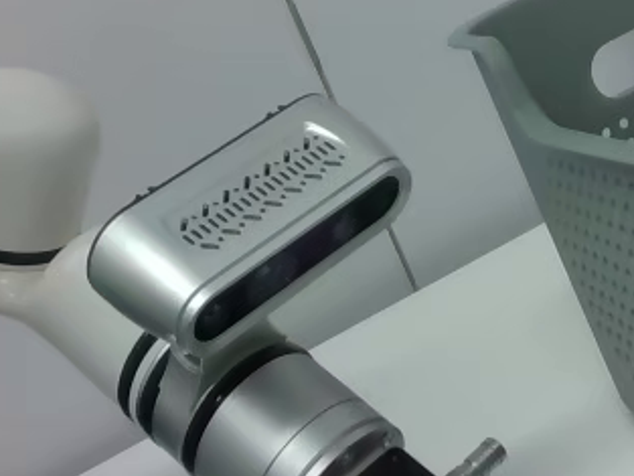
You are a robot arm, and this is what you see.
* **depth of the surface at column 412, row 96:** 86.7 centimeters
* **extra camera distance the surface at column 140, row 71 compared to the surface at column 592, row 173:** 36.3 centimeters
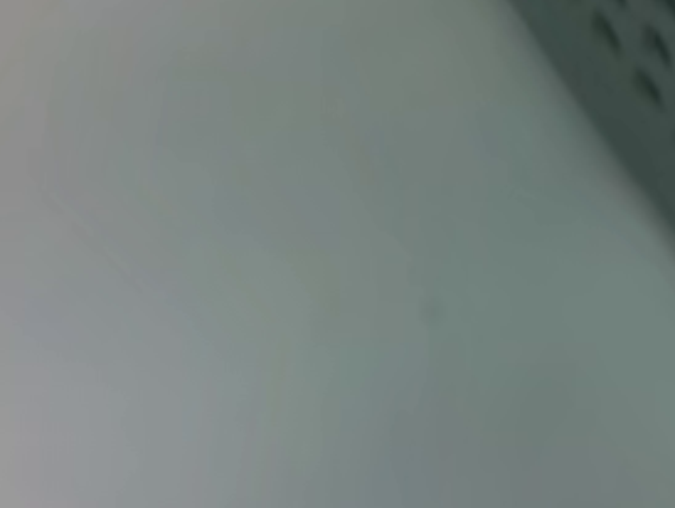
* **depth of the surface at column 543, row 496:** 22.6 centimeters
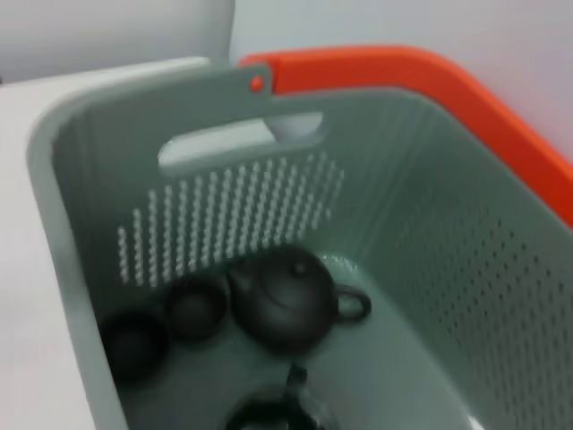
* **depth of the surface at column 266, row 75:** 28.9 centimeters
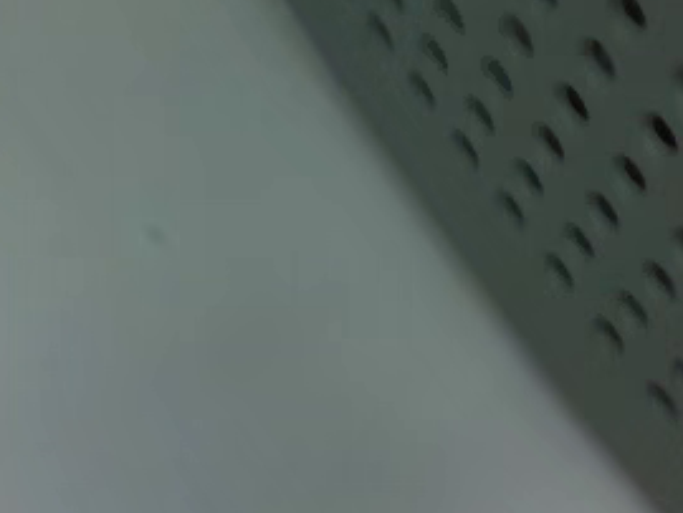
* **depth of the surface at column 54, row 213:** 25.0 centimeters
